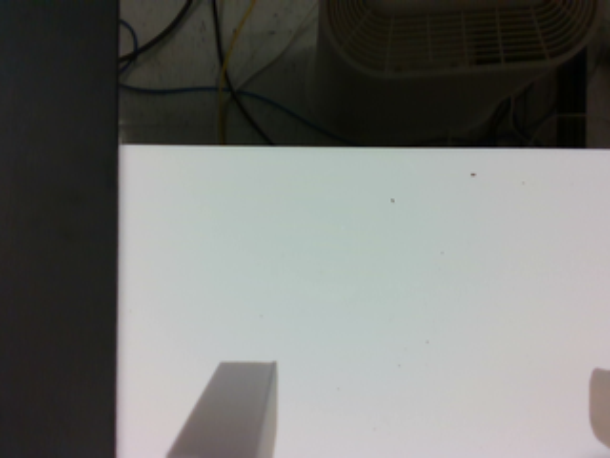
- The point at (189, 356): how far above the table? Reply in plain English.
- It's 0 millimetres up.
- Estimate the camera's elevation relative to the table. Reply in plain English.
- It's 330 millimetres up.
